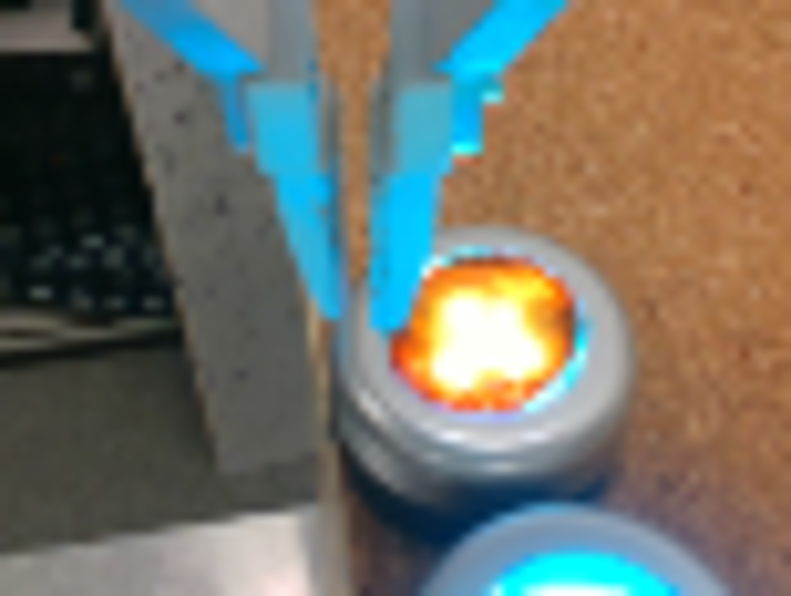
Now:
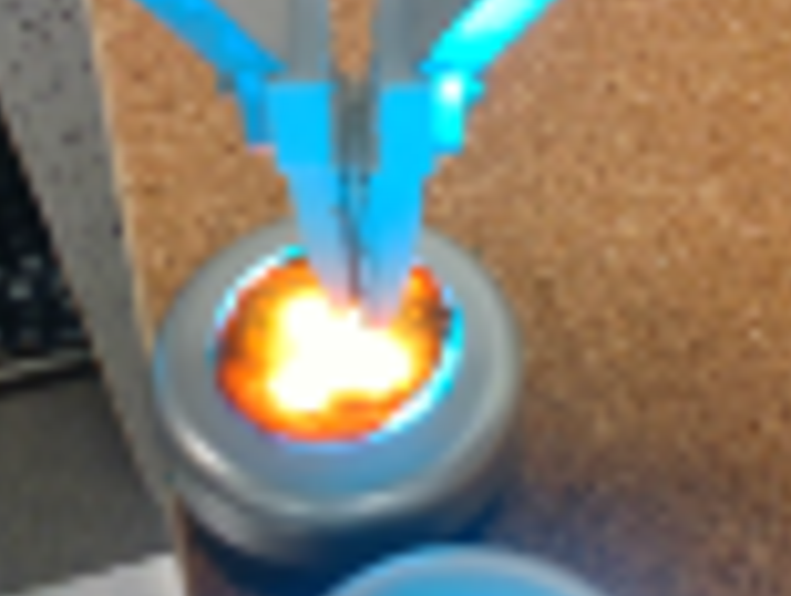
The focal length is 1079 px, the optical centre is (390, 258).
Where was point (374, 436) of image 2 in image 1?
[514, 412]
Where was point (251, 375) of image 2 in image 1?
[416, 353]
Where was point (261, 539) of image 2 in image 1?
[417, 485]
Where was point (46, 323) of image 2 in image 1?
[134, 292]
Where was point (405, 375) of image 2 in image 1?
[539, 364]
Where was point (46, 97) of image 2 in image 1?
[167, 80]
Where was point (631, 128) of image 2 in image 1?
[739, 172]
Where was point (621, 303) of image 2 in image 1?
[716, 325]
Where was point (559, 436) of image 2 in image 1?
[657, 432]
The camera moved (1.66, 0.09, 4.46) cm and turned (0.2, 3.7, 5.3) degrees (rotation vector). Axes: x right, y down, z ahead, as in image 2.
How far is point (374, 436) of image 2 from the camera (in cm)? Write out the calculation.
Match in image 1: (514, 412)
Lens distortion: small
With the camera's turn undone = (514, 412) rotated by (-0.2, -3.7, -5.3) degrees = (458, 406)
Parallax in x = 458 − 374 = 84 px
Pixels from centre = 458 − 390 = 68 px
Depth = (focal length × move right − pixels from centre × move ahead) / parallax = (1079 × 1.66 − 68 × 4.46) / 84 = (1791.14 − 303.28) / 84 = 1487.86 / 84 = 17.7 cm
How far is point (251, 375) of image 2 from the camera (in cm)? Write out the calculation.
Match in image 1: (416, 353)
Lens distortion: small
With the camera's turn undone = (416, 353) rotated by (-0.2, -3.7, -5.3) degrees = (355, 357)
Parallax in x = 355 − 251 = 104 px
Pixels from centre = 355 − 390 = -35 px
Depth = (focal length × move right − pixels from centre × move ahead) / parallax = (1079 × 1.66 − (-35) × 4.46) / 104 = (1791.14 − (-156.1)) / 104 = 1947.24 / 104 = 18.7 cm
